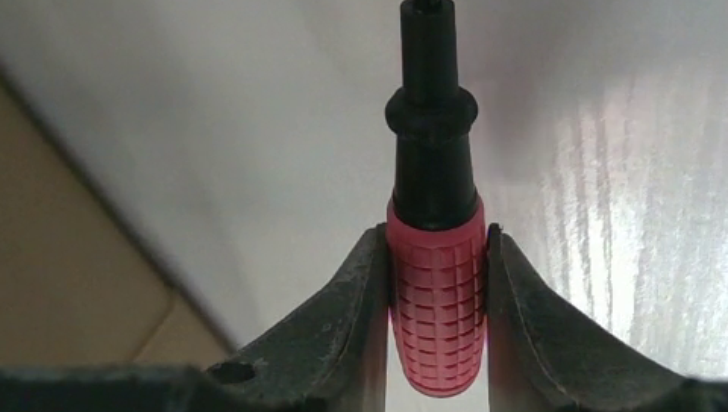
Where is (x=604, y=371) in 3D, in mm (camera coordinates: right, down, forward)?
(27, 19, 71)

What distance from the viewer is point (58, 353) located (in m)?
0.237

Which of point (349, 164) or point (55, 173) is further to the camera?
point (55, 173)

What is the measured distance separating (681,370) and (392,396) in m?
0.129

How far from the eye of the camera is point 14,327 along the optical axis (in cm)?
22.5

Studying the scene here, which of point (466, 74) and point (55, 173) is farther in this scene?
point (55, 173)

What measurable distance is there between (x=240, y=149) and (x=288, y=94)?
0.034 meters

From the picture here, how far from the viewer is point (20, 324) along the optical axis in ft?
0.745

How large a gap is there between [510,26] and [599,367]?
0.285 ft

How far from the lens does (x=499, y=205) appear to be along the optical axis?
0.581 ft

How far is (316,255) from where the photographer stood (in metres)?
0.232

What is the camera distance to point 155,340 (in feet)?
0.889

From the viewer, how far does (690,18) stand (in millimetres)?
119

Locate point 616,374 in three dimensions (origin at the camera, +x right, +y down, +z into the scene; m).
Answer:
(0.028, 0.019, 0.070)

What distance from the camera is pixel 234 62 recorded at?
7.17 inches

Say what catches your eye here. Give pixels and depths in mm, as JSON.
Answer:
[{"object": "screwdriver", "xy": [433, 312], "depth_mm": 134}]

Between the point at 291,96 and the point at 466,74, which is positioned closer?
the point at 466,74

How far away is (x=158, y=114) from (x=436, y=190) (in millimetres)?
125
